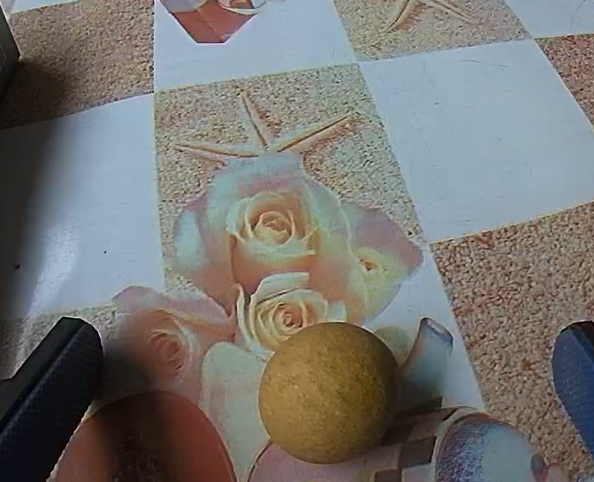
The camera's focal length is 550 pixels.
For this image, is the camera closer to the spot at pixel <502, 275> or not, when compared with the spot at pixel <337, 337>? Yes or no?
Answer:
No.
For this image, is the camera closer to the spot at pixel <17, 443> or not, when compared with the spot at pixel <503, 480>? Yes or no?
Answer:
Yes.
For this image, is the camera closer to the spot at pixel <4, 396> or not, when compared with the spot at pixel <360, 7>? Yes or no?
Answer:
Yes.
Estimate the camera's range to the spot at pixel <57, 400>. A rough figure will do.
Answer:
Around 9 cm.
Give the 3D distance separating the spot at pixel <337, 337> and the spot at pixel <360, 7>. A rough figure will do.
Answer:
Around 13 cm.
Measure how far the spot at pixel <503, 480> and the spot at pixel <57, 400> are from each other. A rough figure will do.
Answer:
Around 9 cm.
